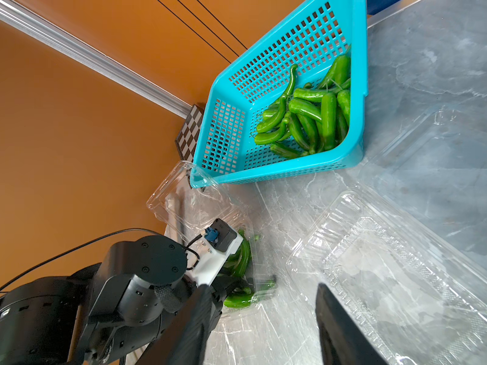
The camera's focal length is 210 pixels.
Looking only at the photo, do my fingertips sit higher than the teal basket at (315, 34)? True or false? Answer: false
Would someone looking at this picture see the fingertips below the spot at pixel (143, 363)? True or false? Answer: false
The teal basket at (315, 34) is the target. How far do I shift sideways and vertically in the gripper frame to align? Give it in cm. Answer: right by 8.8, up by 13.6
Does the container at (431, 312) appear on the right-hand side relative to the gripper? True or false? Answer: true
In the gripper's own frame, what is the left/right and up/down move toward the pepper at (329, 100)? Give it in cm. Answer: right by 9.7, up by 4.9
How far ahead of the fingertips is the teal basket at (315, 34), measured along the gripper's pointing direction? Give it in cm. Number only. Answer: 35.0
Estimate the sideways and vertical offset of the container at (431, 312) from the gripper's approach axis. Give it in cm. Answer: right by 16.5, down by 11.2
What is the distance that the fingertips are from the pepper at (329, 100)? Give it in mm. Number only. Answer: 276
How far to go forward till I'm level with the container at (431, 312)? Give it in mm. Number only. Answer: 64
